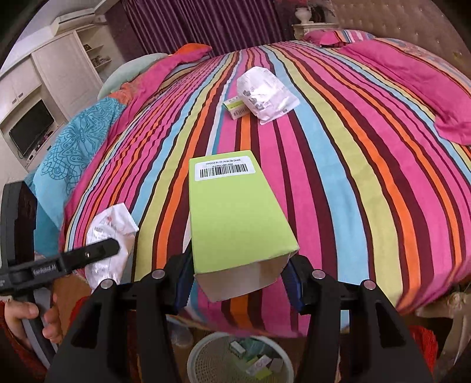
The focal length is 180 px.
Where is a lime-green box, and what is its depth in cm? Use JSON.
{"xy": [244, 242], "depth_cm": 7.8}
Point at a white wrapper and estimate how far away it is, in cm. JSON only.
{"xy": [260, 91], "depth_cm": 25.1}
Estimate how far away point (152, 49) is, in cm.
183.0
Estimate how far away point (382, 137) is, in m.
0.188
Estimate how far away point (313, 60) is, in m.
0.476
